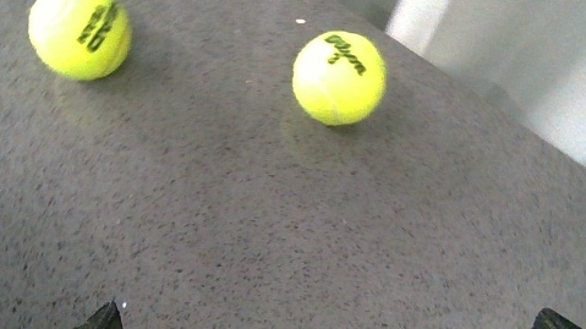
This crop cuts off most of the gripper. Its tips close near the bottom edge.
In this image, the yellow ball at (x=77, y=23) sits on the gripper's left.
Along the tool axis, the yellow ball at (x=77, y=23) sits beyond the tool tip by 271 millimeters.
